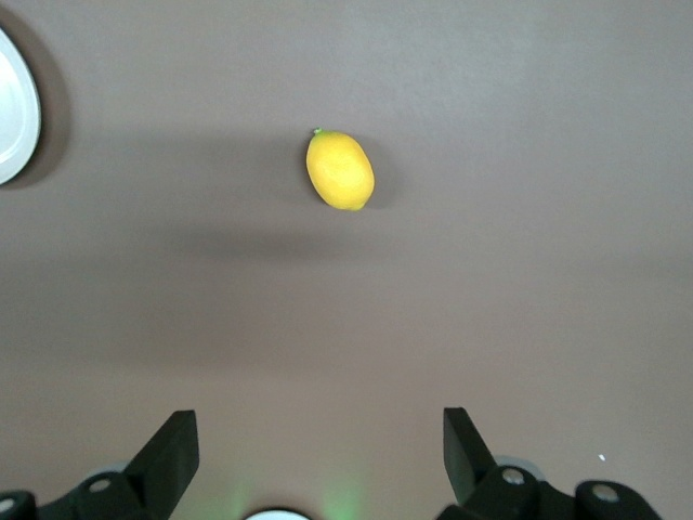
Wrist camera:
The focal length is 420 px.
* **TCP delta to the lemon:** Right 0.4 cm / up 11.7 cm / forward 24.0 cm.
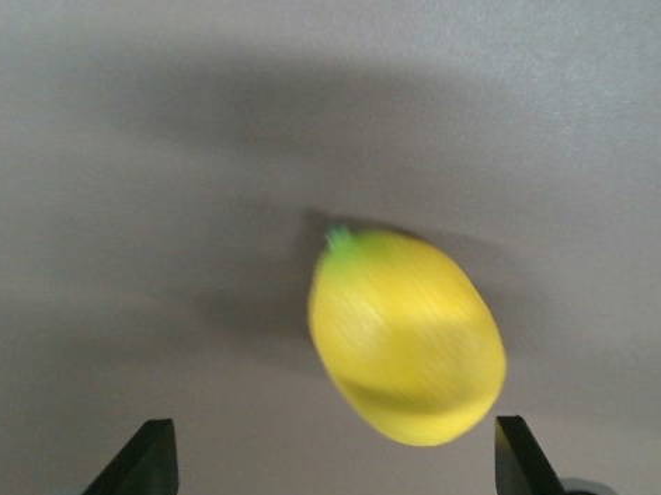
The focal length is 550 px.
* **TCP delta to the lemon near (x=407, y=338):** Right 2.0 cm / up 3.0 cm / back 0.9 cm.
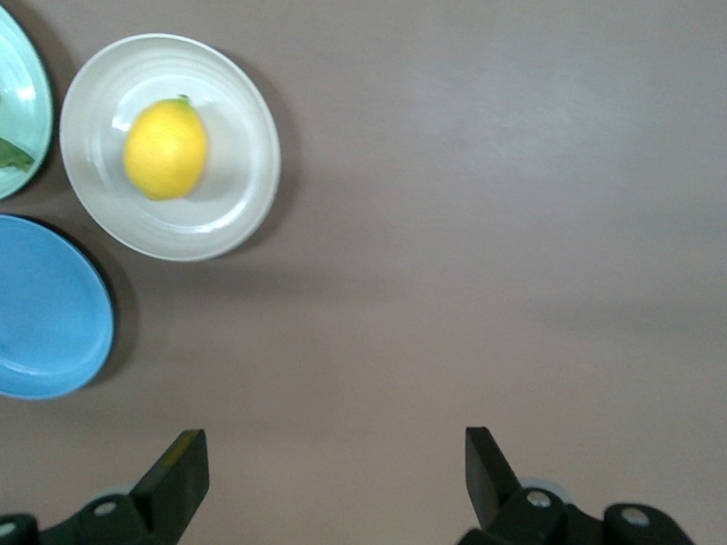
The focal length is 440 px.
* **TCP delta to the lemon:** Left 14.2 cm / up 13.6 cm / forward 19.4 cm.
